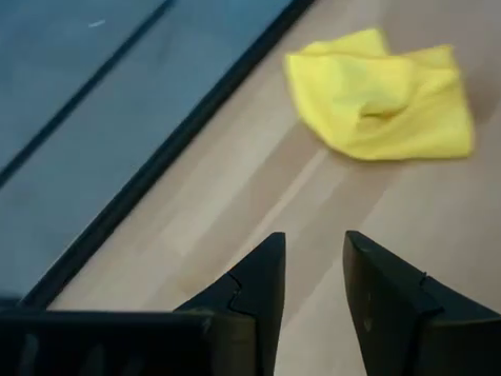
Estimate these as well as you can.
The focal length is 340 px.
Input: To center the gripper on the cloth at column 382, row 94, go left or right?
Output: Right.
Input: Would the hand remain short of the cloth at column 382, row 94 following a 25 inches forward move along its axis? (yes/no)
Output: No.
